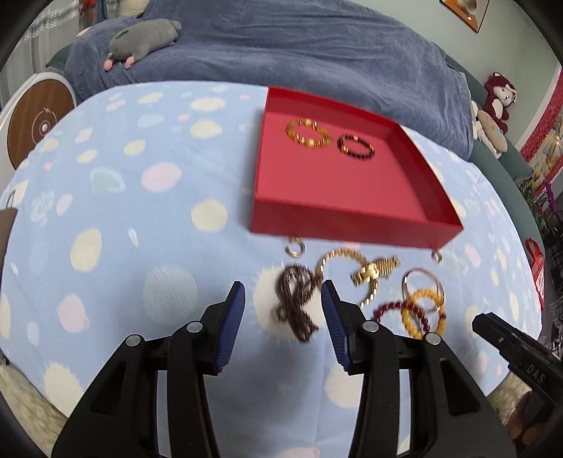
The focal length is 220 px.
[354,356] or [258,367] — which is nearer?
[354,356]

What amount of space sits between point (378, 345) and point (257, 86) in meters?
0.494

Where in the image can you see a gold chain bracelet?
[343,257]

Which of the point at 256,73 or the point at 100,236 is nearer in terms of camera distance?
the point at 100,236

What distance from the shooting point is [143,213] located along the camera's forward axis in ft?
0.584

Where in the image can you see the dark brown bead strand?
(296, 303)

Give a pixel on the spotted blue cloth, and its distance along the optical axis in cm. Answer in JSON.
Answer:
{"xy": [141, 211], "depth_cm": 17.9}

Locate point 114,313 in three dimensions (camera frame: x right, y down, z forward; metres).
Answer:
(-0.132, 0.066, 0.123)

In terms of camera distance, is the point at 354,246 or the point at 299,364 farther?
the point at 354,246

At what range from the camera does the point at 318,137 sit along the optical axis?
0.306m

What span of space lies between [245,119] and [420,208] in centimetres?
29.5

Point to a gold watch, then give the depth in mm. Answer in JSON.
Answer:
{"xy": [375, 270], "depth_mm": 189}

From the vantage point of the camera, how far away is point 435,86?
2.887 ft

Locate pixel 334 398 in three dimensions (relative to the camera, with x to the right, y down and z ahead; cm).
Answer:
(4.0, 12.9, 12.4)

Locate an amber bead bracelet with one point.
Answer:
(309,133)

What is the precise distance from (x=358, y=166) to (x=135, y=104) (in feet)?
1.362

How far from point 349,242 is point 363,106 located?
2.719 feet

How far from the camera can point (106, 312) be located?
0.121 meters

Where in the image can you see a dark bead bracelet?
(356, 146)

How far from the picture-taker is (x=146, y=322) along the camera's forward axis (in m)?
0.129

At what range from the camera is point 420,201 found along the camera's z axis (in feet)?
0.895

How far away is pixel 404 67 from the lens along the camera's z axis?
34.21 inches

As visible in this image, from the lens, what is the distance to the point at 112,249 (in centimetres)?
15.0
